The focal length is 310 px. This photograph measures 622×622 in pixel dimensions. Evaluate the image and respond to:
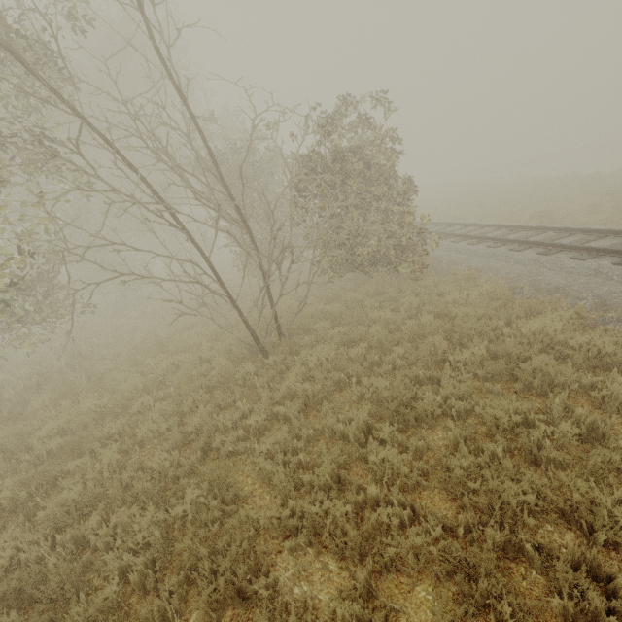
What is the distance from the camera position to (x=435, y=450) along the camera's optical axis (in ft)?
14.6

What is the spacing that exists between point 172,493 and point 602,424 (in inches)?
230

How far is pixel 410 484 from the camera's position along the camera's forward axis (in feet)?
12.9

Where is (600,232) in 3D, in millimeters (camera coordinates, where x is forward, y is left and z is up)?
(9117, -8476, 2294)

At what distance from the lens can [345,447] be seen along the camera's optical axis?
14.9 feet

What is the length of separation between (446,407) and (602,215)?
42.3ft

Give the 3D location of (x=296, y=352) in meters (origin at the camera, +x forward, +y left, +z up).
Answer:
(8.17, 0.37, -1.09)

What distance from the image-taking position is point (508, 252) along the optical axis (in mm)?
9844

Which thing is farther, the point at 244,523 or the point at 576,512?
the point at 244,523

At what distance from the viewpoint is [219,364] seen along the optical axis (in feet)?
27.2

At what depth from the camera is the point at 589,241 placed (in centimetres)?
891

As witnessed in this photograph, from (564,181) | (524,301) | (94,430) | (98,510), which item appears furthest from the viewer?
(564,181)

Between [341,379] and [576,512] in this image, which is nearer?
[576,512]

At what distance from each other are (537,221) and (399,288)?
8.50 metres

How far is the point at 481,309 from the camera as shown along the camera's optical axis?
688 centimetres

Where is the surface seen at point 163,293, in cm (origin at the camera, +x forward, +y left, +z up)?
(1784, 845, 98)

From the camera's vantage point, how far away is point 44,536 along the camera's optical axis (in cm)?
452

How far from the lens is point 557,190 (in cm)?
1938

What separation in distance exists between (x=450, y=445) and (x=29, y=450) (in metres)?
8.43

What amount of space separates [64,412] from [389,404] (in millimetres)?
7583

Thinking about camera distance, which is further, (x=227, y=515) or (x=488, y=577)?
(x=227, y=515)

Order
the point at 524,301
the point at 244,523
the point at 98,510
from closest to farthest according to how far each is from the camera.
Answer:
the point at 244,523
the point at 98,510
the point at 524,301

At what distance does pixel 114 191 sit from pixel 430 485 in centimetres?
655
